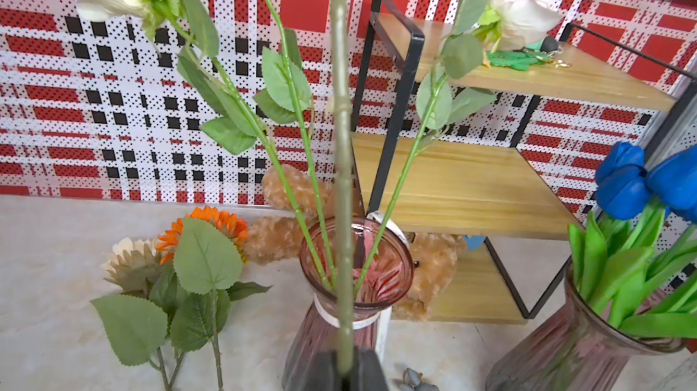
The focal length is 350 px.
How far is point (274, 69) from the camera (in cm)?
27.6
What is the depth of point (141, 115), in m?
0.566
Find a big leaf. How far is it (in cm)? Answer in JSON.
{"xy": [134, 318], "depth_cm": 41.2}
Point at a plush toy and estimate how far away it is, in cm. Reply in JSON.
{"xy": [272, 243], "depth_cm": 47.2}
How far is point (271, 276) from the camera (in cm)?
53.4
